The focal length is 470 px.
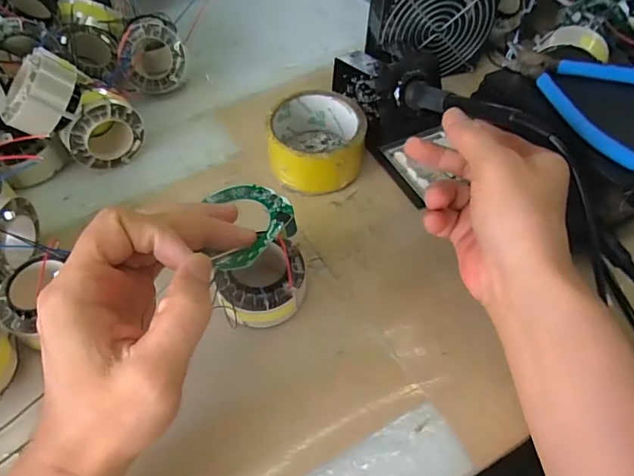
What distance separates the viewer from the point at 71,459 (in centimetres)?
20.7

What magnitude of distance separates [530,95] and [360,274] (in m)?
0.193

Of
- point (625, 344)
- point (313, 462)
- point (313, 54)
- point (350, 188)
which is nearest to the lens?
point (625, 344)

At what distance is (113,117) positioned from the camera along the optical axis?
403mm

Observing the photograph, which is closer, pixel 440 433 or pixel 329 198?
pixel 440 433

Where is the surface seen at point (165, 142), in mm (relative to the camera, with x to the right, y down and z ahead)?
(-149, -93, 460)

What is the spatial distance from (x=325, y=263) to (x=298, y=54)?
0.293m

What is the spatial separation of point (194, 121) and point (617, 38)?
0.454m

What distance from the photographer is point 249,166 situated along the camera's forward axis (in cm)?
43.6

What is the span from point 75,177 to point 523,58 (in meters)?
0.401

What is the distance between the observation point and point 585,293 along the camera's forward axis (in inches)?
10.19

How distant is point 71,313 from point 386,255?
23.7 cm

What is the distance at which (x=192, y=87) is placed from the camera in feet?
1.680

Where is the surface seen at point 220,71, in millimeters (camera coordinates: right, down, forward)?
(-108, -186, 527)

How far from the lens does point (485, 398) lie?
0.311 metres

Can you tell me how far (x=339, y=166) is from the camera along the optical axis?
396 millimetres

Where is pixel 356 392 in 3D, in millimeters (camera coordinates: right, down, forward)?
(27, 105, 319)

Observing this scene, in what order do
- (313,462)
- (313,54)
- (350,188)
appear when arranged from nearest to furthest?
(313,462) < (350,188) < (313,54)

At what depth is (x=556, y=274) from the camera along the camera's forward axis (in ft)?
0.853

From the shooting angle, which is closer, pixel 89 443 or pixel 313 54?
pixel 89 443

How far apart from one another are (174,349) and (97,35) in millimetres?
437

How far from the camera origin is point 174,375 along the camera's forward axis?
7.80 inches

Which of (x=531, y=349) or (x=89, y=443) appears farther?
(x=531, y=349)
